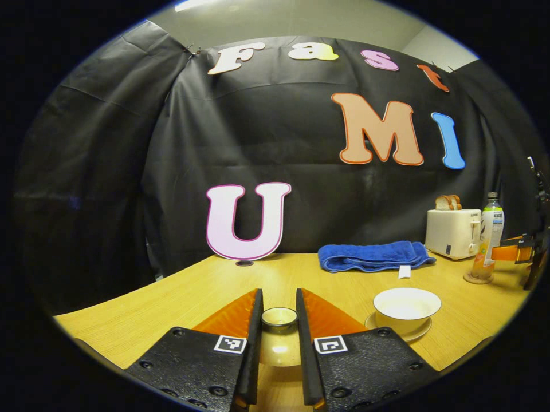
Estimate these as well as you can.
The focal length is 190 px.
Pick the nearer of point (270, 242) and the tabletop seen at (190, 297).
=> The tabletop seen at (190, 297)
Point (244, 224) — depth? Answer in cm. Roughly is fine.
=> 62 centimeters
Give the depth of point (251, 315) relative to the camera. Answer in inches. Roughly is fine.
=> 4 inches
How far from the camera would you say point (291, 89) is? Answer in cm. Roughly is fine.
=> 58 centimeters
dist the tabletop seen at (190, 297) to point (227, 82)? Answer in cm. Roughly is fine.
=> 95 centimeters
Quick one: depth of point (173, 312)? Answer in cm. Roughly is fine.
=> 22 centimeters
